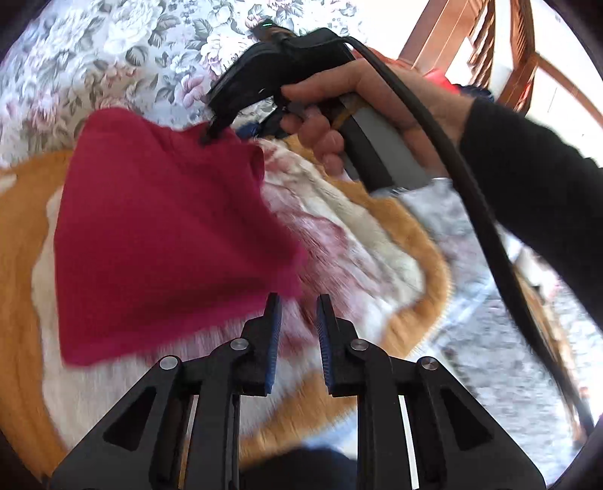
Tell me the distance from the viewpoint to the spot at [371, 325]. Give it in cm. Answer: 19.9 centimeters
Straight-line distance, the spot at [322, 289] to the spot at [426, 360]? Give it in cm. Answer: 14.2 centimeters
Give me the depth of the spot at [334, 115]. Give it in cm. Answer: 13.9 centimeters
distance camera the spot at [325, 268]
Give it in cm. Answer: 22.1 centimeters
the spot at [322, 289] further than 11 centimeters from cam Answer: yep
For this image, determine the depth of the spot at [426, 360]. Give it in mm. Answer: 64 millimeters
